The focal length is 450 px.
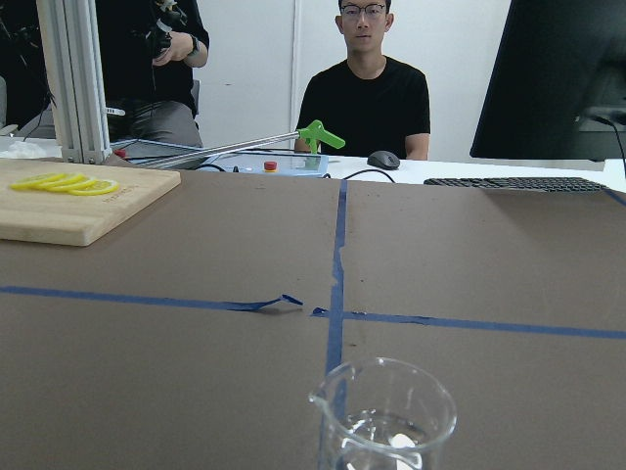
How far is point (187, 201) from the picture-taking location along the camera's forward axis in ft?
1.88

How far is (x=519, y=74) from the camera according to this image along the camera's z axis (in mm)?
697

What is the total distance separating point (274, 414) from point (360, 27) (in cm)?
152.3

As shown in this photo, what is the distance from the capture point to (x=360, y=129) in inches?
65.19

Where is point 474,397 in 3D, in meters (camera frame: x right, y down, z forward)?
(0.093, 0.095, 0.263)

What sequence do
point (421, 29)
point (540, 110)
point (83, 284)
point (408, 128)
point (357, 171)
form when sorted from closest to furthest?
point (83, 284)
point (540, 110)
point (357, 171)
point (408, 128)
point (421, 29)

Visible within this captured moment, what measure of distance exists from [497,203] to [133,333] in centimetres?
51.2

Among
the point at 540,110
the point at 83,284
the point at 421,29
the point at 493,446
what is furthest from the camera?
the point at 421,29

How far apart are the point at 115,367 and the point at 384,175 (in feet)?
3.25

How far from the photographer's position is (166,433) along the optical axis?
227 millimetres

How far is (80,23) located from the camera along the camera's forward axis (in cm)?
62.4

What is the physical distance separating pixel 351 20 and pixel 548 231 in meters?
1.25

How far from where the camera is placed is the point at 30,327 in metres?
0.30

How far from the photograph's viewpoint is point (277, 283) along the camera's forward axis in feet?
1.25

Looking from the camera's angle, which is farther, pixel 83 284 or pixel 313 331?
pixel 83 284

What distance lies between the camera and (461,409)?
0.25 m

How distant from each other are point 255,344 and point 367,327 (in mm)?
81

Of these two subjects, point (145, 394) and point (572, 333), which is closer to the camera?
point (145, 394)

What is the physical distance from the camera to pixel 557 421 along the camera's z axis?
0.813 feet

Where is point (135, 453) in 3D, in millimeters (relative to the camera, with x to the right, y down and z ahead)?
(-85, 104, 214)

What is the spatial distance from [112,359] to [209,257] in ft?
0.52

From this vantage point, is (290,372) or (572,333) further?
(572,333)

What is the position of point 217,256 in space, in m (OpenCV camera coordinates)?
(-0.091, 0.021, 0.425)
